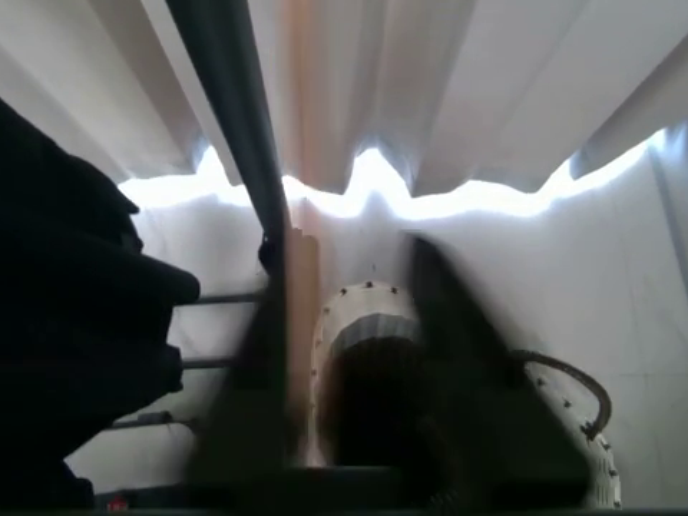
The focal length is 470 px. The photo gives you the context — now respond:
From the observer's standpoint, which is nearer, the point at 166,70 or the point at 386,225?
the point at 166,70

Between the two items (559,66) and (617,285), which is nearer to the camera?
(559,66)

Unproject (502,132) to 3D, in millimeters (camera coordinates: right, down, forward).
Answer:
(306, -244, 917)

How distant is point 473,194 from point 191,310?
0.732 meters

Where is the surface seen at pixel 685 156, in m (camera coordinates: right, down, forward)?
(0.802, -0.237, 1.123)

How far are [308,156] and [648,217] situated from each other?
844mm

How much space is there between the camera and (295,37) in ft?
2.143

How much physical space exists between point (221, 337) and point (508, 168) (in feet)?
2.479

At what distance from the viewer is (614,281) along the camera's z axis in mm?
1136

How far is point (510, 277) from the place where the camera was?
1.127m

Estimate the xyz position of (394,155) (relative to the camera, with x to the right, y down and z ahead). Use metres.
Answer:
(0.116, -0.238, 1.082)

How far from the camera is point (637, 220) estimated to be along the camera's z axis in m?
1.163

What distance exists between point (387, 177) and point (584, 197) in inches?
19.08

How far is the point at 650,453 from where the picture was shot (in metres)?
1.067

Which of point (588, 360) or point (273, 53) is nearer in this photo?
point (273, 53)

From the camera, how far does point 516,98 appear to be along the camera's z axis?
81.5 centimetres

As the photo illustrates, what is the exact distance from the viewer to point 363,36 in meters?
0.682

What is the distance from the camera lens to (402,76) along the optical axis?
2.687 ft

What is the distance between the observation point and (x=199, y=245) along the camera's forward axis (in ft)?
3.585

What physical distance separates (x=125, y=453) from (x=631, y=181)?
1.361m

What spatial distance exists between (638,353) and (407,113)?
779mm
